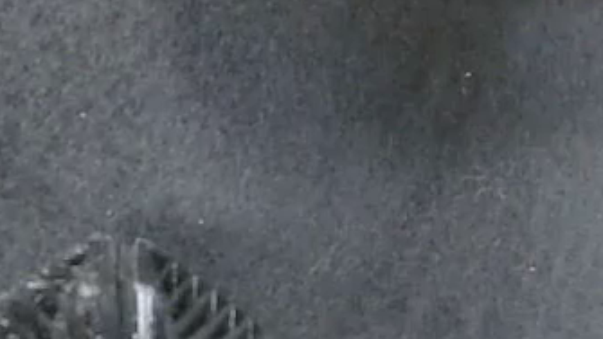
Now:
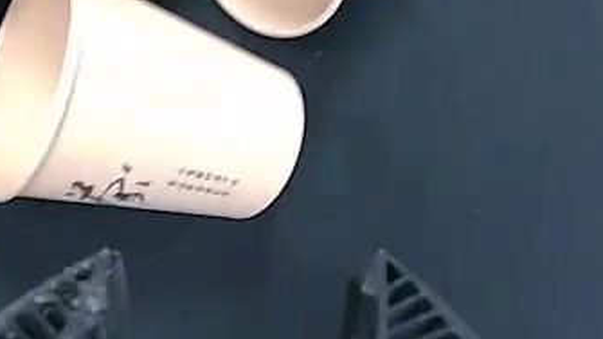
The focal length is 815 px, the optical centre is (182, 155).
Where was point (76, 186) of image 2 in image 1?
out of view
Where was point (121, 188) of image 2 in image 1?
out of view
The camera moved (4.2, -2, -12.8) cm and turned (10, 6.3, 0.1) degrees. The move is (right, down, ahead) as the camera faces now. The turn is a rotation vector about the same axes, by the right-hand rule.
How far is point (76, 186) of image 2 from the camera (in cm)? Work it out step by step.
Same point in image 1: out of view, so can't triangulate
Estimated depth: about 21.5 cm
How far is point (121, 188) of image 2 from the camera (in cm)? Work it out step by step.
Same point in image 1: out of view, so can't triangulate
Estimated depth: about 22.3 cm
